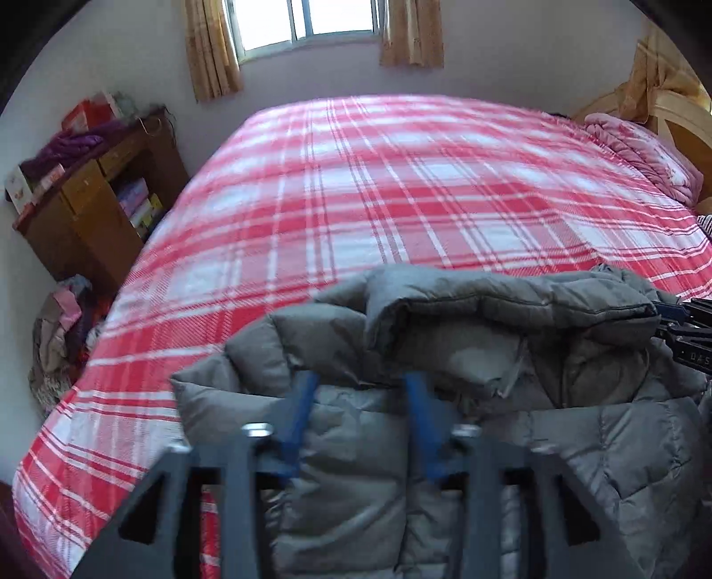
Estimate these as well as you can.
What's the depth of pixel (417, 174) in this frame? About 35cm
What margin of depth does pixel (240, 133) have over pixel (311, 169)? About 24cm
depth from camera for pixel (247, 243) About 28cm
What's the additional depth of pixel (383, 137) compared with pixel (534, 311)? About 33cm
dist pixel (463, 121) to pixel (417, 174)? About 40cm
